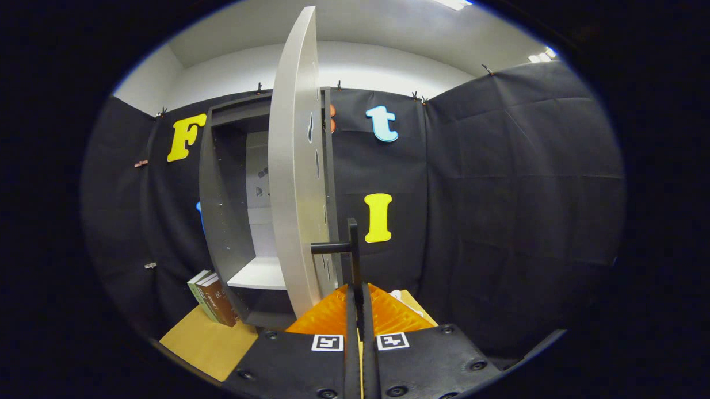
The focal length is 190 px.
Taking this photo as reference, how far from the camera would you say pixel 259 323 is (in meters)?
0.437

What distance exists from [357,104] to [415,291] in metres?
1.516

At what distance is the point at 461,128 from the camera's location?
2.788ft

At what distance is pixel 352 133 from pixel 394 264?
96.7cm

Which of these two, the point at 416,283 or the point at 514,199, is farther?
the point at 416,283

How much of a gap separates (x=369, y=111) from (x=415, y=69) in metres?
0.795

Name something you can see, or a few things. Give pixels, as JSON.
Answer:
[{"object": "door handle", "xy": [351, 246]}]

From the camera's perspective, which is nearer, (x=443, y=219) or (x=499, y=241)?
(x=499, y=241)

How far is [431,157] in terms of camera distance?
1123mm

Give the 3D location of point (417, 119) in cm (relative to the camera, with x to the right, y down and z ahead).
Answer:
(42.7, -63.6, 114.0)

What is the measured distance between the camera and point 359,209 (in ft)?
3.493

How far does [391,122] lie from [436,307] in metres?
1.472

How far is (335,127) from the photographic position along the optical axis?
3.321ft

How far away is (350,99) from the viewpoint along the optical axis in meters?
1.036

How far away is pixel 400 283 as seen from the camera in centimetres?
115.0

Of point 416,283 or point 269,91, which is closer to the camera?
point 269,91

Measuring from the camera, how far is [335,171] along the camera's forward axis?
102.2 centimetres

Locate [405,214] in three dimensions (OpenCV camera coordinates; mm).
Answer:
(314, 103, 1131)
